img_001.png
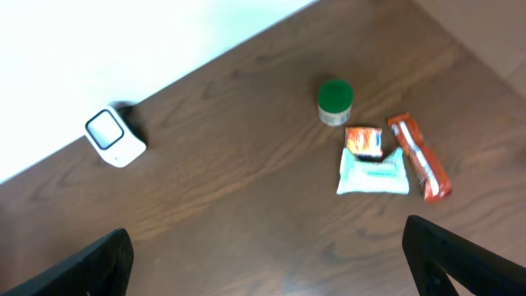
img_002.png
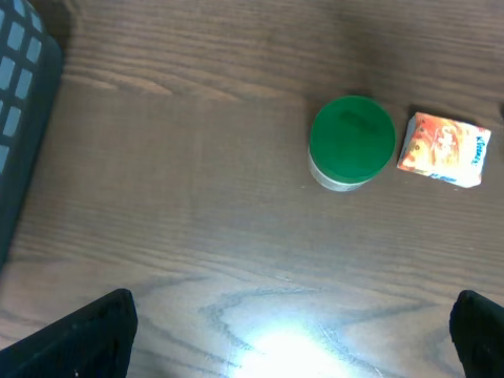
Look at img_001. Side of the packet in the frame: right.
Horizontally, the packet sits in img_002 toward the right.
